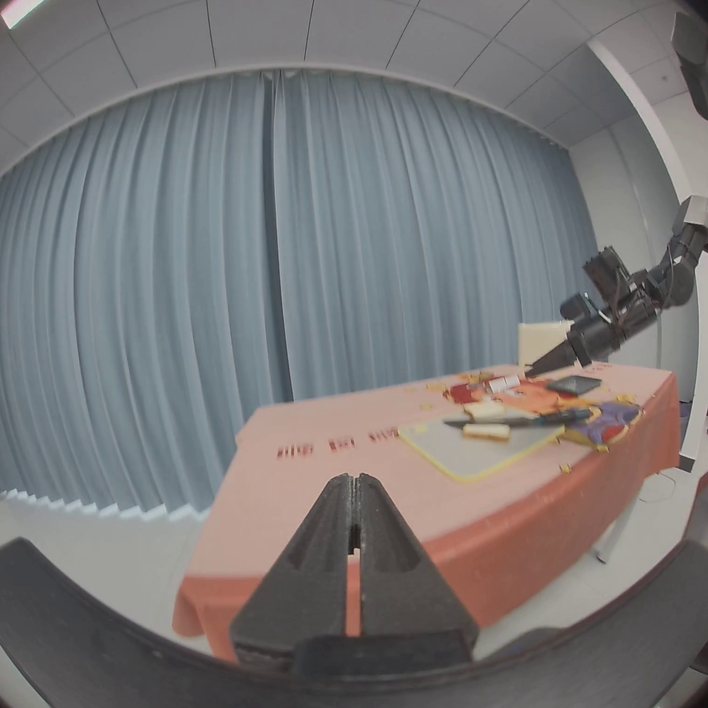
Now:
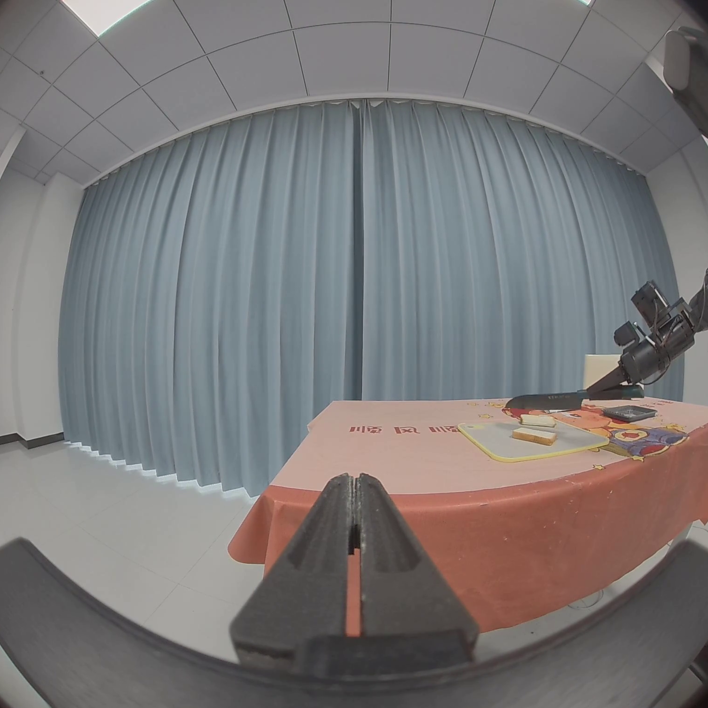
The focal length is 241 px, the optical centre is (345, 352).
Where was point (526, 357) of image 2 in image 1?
[455, 329]
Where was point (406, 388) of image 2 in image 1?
[337, 373]
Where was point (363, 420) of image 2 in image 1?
[293, 435]
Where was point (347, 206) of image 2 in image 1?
[257, 185]
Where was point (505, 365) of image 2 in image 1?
[435, 340]
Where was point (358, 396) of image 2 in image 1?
[288, 391]
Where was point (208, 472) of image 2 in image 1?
[148, 496]
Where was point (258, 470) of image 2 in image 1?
[199, 483]
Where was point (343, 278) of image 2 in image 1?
[256, 266]
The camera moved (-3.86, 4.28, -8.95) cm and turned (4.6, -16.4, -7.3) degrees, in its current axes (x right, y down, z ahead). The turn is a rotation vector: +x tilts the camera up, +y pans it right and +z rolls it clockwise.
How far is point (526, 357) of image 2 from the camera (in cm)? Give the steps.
In image 1: (455, 329)
Lens distortion: too large to triangulate
Depth by eye ≈ 122.1 cm
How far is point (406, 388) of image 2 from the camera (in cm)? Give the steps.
In image 1: (337, 373)
Lens distortion: small
Corrected for the turn = (337, 373) rotated by (-4.6, 16.4, 7.3) degrees = (403, 397)
Disparity in y = 397 - 388 = 9 px, too small to triangulate
Depth by eye ≈ 124.8 cm
